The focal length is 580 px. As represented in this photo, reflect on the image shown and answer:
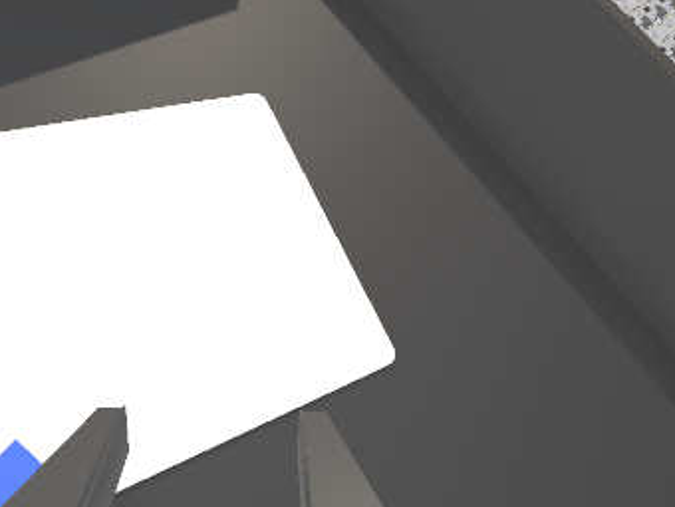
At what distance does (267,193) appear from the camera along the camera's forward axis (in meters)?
0.489

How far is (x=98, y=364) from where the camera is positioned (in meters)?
0.370

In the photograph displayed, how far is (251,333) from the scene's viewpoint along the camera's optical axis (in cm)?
43.1

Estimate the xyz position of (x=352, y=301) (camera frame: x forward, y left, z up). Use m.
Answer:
(0.484, -0.009, -0.037)

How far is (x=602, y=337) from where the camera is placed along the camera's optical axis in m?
0.602

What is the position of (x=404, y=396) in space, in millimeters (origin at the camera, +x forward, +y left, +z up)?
(473, -48, -110)

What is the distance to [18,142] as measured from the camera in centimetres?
40.4

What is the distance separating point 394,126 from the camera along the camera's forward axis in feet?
1.963

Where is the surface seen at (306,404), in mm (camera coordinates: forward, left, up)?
(432, 25, -109)

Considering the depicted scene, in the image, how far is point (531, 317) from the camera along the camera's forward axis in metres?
0.571

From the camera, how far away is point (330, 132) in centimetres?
55.6

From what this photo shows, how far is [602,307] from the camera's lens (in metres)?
0.620
